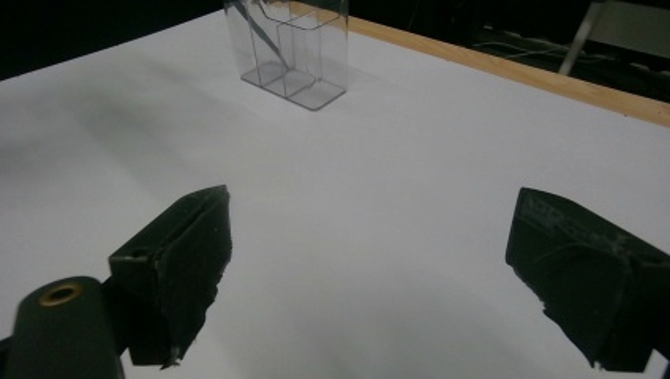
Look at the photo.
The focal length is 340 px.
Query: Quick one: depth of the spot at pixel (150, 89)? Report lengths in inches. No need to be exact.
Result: 16 inches or so.
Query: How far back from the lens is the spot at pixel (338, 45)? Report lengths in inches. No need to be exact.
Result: About 14 inches from the camera.
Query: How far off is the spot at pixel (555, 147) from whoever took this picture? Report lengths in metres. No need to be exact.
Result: 0.32 metres or so.
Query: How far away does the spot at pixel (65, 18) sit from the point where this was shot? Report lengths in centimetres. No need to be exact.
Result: About 54 centimetres from the camera.
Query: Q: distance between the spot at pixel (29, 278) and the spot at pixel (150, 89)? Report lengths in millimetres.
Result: Around 252 millimetres, point to point.
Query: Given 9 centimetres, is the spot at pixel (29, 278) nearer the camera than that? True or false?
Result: false
